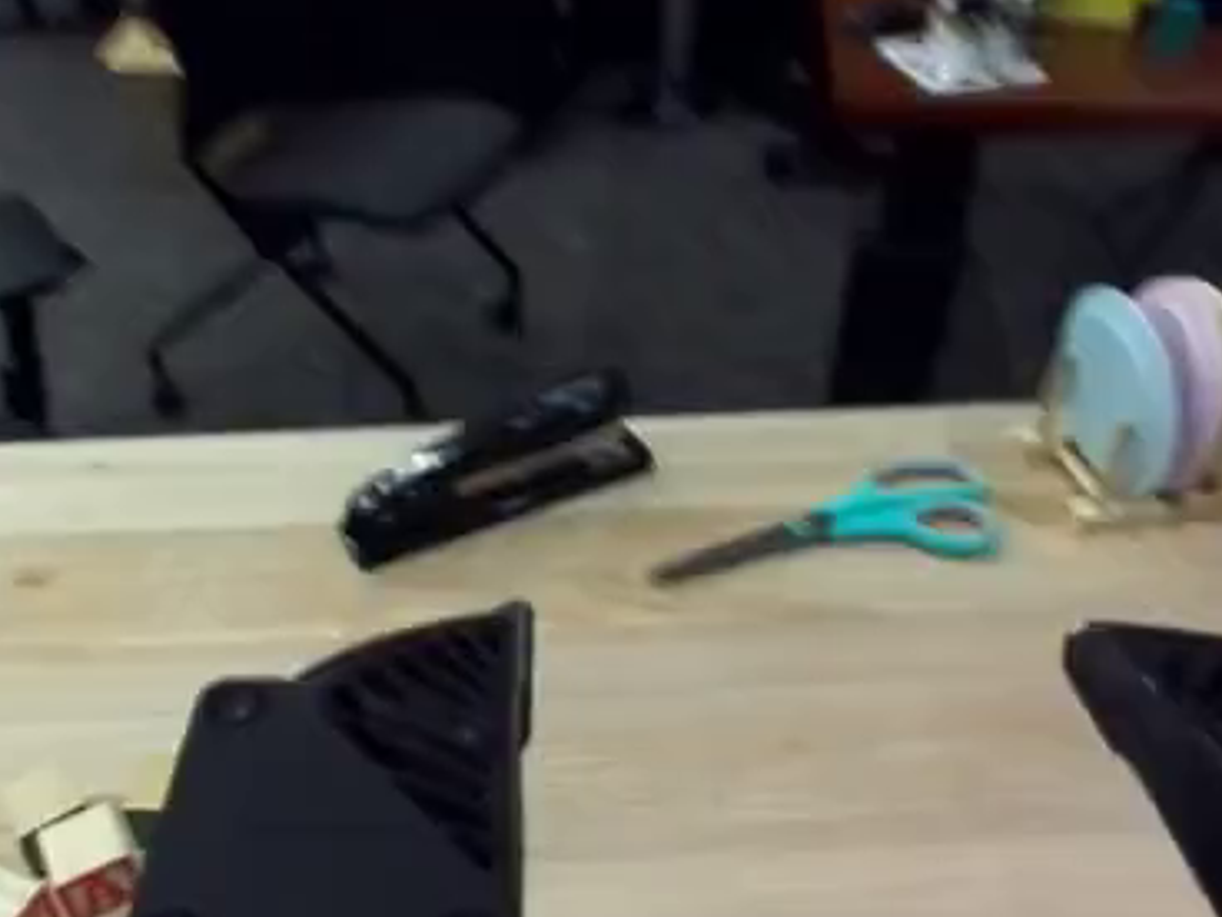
measured depth of the scissors ... 0.629 m
viewer distance to the black stapler ... 0.673 m
3D distance between the scissors at (918,506) and the black stapler at (556,446) ... 0.196 m
the black stapler width across ... 0.058 m
